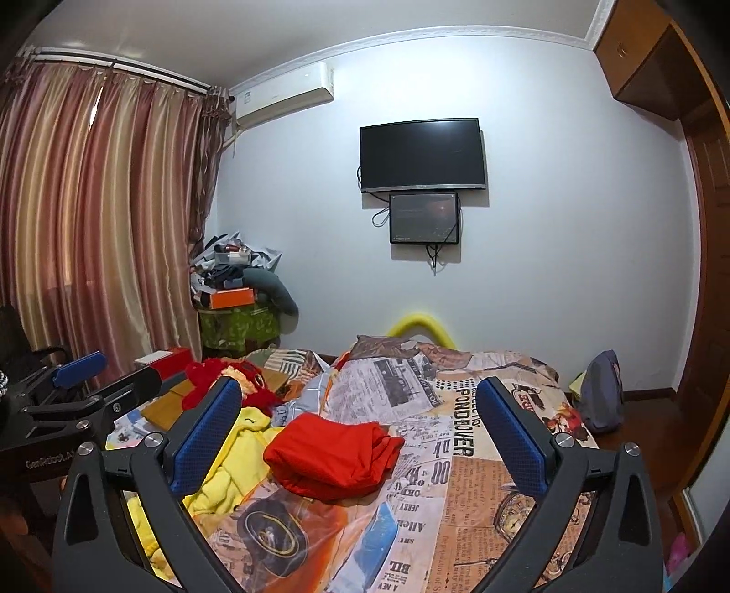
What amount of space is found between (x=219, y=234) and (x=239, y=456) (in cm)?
206.5

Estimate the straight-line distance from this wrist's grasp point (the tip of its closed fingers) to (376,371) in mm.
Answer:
693

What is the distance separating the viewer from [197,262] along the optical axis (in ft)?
5.89

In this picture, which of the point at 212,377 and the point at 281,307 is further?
the point at 281,307

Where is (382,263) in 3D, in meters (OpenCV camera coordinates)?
(0.161, -0.226, 1.650)

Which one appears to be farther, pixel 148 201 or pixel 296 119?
pixel 296 119

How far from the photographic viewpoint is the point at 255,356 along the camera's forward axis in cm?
126.5

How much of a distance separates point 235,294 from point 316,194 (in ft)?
2.70

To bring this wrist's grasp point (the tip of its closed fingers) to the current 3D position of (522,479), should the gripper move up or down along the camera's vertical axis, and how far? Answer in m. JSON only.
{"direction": "down", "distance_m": 0.022}

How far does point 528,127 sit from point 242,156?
6.713ft

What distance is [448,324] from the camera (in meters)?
1.56

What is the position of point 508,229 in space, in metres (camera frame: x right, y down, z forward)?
(0.838, -0.397, 1.332)

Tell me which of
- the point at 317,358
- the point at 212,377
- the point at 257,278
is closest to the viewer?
the point at 212,377

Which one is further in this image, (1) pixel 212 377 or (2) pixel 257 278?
(2) pixel 257 278

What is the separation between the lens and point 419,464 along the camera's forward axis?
456 mm

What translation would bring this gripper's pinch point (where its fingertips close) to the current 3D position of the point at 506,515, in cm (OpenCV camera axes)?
(23.2, 29.3, 16.2)

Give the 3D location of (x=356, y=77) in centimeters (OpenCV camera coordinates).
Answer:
(0.8, -151.5, 145.2)

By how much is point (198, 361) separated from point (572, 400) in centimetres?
239.2

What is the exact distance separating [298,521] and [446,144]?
166.2cm

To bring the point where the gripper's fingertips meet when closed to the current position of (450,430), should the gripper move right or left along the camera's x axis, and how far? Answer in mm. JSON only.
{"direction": "right", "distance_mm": 200}

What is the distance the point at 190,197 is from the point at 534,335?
2.50 meters

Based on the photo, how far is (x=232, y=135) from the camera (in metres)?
1.89

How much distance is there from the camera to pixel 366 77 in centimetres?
143.1

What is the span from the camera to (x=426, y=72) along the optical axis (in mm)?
1283

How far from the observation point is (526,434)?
7.2 cm

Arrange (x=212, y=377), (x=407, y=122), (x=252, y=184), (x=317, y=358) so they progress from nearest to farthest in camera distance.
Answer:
(x=212, y=377) → (x=317, y=358) → (x=407, y=122) → (x=252, y=184)

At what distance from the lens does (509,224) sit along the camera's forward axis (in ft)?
4.35
